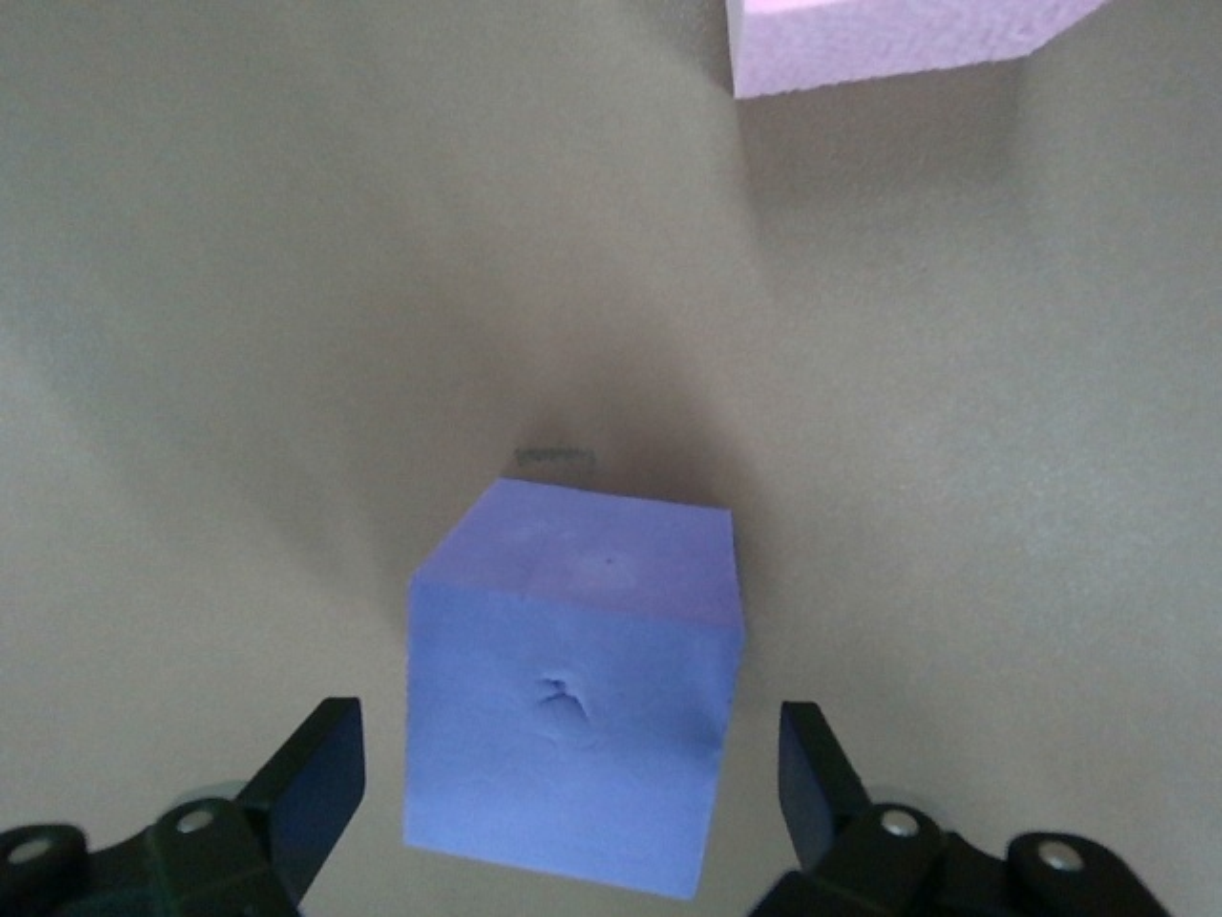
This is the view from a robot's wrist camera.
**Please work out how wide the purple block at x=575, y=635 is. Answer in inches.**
The purple block at x=575, y=635 is roughly 2.2 inches across.

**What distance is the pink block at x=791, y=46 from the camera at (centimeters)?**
In this image, the depth of the pink block at x=791, y=46 is roughly 12.1 centimeters.

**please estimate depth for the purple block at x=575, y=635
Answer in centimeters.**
Along the camera's viewing axis, the purple block at x=575, y=635 is 12.5 centimeters out.

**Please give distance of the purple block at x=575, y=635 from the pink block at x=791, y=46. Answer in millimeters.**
As the crow flies, the purple block at x=575, y=635 to the pink block at x=791, y=46 is 104 millimeters.

